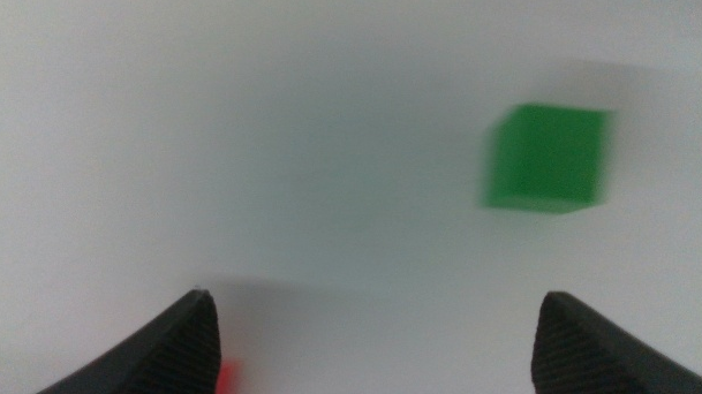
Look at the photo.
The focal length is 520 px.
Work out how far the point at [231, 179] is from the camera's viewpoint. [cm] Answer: 31.7
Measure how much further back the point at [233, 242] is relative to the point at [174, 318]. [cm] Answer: 21.4
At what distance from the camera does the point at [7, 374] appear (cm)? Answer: 30.4
